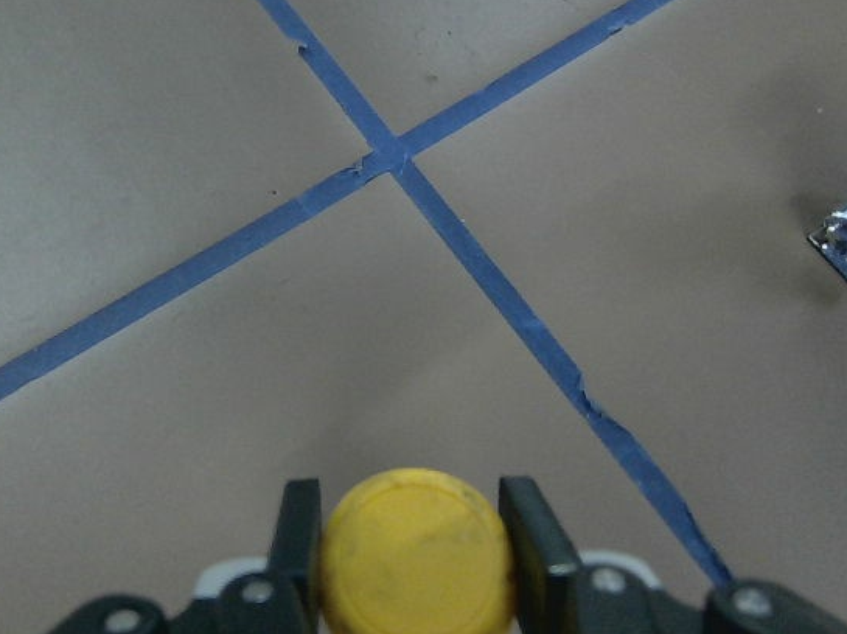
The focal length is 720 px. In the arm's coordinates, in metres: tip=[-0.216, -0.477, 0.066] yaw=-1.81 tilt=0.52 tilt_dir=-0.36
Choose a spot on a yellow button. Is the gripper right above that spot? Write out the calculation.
Yellow button: pixel (417, 555)
Spot straight below the gripper: (410, 529)
Offset right in the image ≈ -0.002 m
Offset up in the image ≈ -0.006 m
Image right, in the arm's axes = (cos(yaw), sin(yaw)) = (cos(-1.81), sin(-1.81)) = (-0.237, -0.972)
Image up, in the arm's axes = (-sin(yaw), cos(yaw)) = (0.972, -0.237)
Move = offset right × image right + offset up × image up = -0.002 × (-0.237, -0.972) + (-0.006) × (0.972, -0.237) = (-0.005, 0.003) m
Goal = tip + move = (-0.216, -0.477) + (-0.005, 0.003) = (-0.221, -0.474) m
Distance to move = √((-0.005)² + 0.003²) = 0.006 m
Lined up (within 0.02 m)? 0.006 < 0.02, so yes
